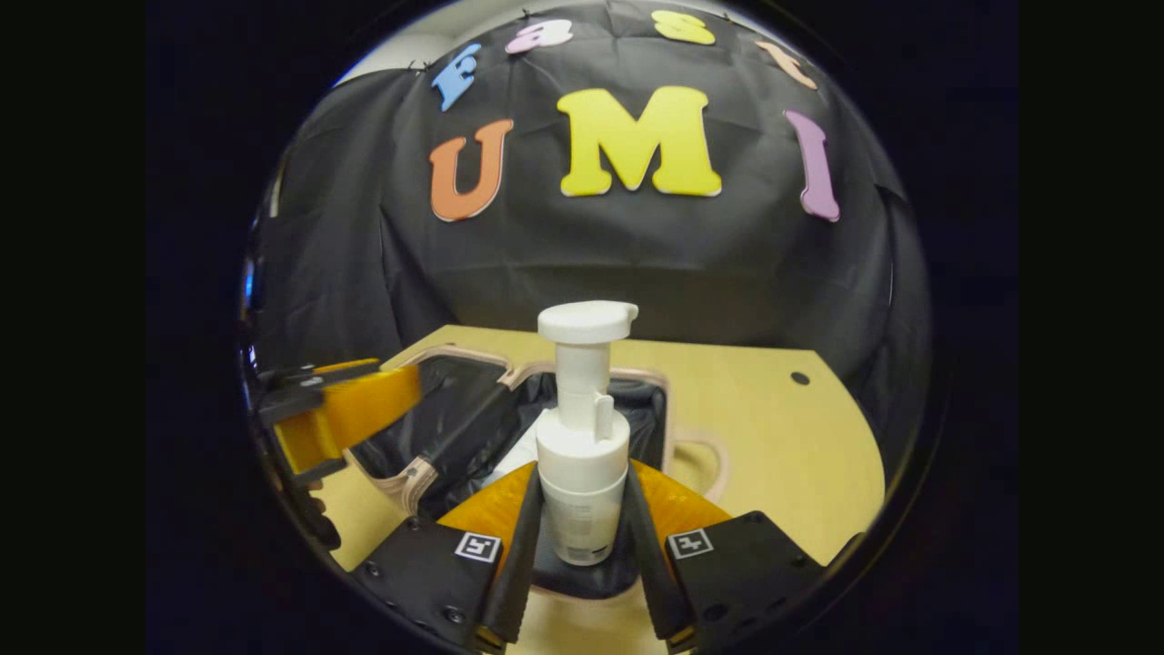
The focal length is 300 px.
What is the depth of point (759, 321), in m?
0.677
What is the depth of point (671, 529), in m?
0.082
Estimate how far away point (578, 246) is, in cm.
64.6
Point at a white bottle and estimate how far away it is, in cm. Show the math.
Position in the image: (579, 428)
Edges: (534, 429), (629, 435)
Size in pixels = √((629 - 534)² + (435 - 429)²) = 95 px
Physical size ≈ 3.7 cm
Distance = focal length × physical size / size in pixels = 300 × 3.7 / 95 = 11.7 cm
